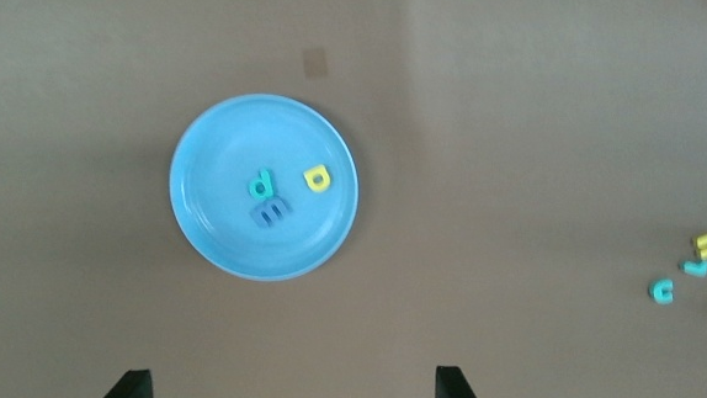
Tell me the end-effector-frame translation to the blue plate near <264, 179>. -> 5.7 cm to the left, 5.0 cm up and 35.5 cm forward
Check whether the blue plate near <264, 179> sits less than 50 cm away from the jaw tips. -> yes
